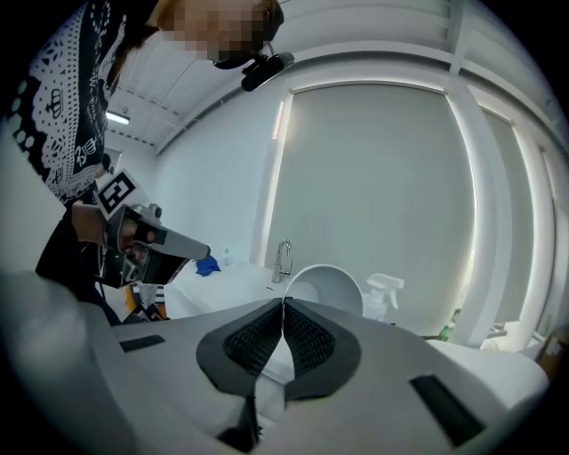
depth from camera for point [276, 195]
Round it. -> 1.06 metres
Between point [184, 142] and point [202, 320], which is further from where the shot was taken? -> point [184, 142]
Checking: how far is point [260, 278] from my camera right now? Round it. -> 0.78 metres
